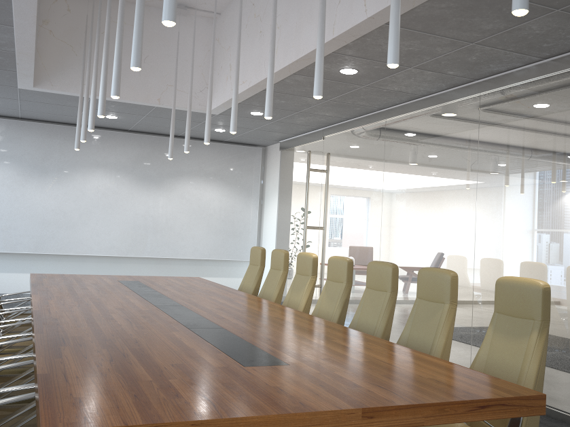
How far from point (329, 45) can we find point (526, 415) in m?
4.05

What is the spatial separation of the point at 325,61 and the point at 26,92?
4.99m

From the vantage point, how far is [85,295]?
234 inches

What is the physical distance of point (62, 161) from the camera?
11539 millimetres

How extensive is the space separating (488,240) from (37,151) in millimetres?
8496

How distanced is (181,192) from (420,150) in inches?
236

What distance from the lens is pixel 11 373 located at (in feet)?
15.4

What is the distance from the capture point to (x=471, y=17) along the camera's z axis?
4996 mm

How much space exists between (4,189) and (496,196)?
8770mm

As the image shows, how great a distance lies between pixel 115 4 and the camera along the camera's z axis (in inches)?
356

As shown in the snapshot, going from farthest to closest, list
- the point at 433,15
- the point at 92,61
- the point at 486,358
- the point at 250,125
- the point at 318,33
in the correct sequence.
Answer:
the point at 250,125 → the point at 92,61 → the point at 433,15 → the point at 318,33 → the point at 486,358

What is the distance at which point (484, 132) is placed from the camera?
6.84m

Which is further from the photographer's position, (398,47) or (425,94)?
(425,94)

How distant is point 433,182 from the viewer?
7.66m

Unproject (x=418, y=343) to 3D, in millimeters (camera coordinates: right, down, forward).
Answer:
(1029, 1002, 4683)

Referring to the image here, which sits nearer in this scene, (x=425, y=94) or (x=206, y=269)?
(x=425, y=94)

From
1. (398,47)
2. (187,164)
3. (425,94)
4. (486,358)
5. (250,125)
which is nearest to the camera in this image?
(398,47)

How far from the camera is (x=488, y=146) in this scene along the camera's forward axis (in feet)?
22.2

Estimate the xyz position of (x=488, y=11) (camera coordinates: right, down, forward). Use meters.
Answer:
(1.66, -1.64, 4.86)

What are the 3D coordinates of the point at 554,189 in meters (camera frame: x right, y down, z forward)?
(2.64, -0.24, 5.89)

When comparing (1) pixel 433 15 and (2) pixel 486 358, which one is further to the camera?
(1) pixel 433 15

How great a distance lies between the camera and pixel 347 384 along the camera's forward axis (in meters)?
2.96

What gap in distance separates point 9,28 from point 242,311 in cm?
366
